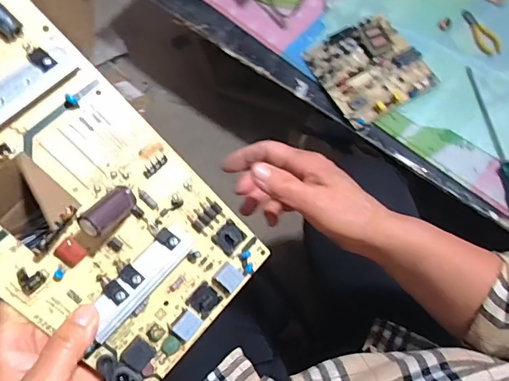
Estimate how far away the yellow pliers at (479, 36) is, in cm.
80.7
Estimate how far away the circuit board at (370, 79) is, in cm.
76.3
